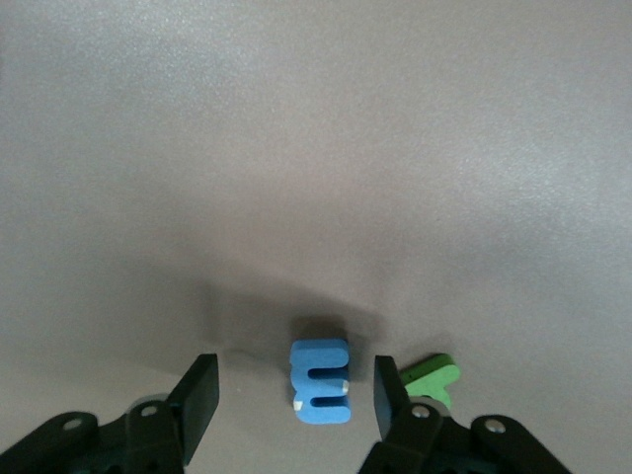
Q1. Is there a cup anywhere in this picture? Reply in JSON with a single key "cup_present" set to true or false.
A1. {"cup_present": false}

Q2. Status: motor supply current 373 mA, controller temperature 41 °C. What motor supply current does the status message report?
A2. The reported motor supply current is 373 mA.

Q3. If you measured straight from the green letter at (x=433, y=380) to the spot at pixel (x=433, y=162) with a ruler, what would you get in centimetres? No need to be exact. Digits only.
A3. 9

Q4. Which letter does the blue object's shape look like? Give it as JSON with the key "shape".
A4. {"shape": "m"}

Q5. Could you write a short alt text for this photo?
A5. A blue piece and a green piece lie on a plain grey surface near two black gripper fingers.

Q6. Depth reading at the green letter at (x=433, y=380) in centimetres? No need to be exact. Digits only.
A6. 16

Q7. Along the viewing direction, how far away is the spot at pixel (x=85, y=316) in centimetres? No need to be exact. Digits only.
A7. 16

Q8. Depth reading at the spot at pixel (x=156, y=370) in centimetres? No need to be exact. Digits only.
A8. 17

